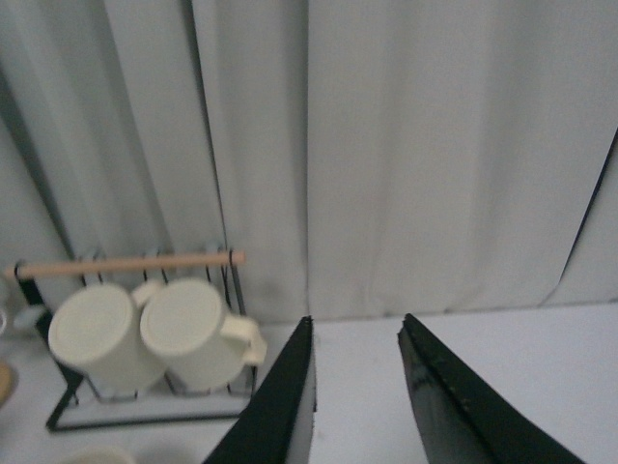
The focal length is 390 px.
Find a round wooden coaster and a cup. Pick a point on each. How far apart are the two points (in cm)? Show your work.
Round wooden coaster: pixel (5, 371), depth ≈ 48.2 cm
Cup: pixel (213, 348), depth ≈ 33.8 cm
Difference in the image plane ≈ 30.9 cm
Depth difference = 48.2 − 33.8 = 14.4 cm
Straight-line distance = √(difference in the image plane² + depth difference²) = √(30.9² + 14.4²) = 34.1 cm
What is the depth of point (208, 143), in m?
0.381
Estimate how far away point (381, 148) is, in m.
0.392
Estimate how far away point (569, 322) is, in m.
0.531
